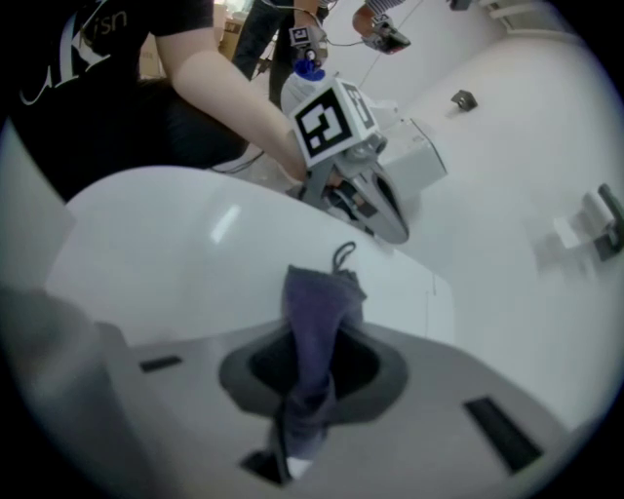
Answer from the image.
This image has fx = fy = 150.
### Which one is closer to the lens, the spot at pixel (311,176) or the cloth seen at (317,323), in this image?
cloth seen at (317,323)

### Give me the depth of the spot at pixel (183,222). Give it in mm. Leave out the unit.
82

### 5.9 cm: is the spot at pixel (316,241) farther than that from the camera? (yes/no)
yes

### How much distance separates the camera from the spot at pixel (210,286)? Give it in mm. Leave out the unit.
82

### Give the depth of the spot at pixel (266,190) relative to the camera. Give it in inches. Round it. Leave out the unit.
5

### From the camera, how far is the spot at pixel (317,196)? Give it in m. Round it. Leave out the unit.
0.16

